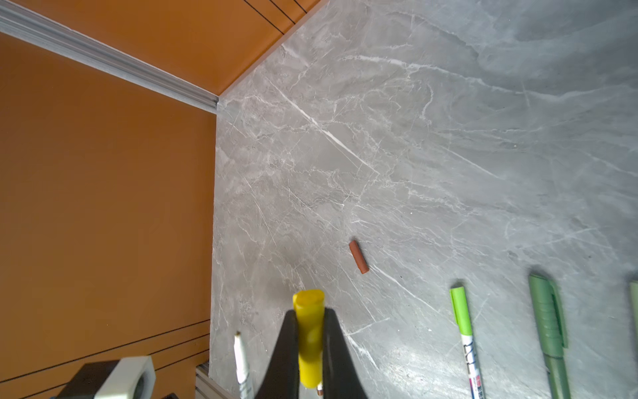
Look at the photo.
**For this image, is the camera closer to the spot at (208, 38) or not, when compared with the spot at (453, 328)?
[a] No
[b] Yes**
[a] No

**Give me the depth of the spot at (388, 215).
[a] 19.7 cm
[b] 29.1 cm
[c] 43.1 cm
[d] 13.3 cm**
[b] 29.1 cm

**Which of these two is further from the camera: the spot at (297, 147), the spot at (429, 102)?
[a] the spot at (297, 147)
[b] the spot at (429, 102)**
[a] the spot at (297, 147)

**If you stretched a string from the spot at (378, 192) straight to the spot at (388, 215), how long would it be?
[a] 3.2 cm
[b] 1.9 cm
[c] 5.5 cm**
[a] 3.2 cm

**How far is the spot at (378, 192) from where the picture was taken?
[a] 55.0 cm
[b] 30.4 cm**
[b] 30.4 cm

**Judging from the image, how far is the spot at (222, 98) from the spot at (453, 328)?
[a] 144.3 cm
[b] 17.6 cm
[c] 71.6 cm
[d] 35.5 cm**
[c] 71.6 cm

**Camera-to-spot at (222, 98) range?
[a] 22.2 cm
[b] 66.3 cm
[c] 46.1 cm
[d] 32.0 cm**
[b] 66.3 cm

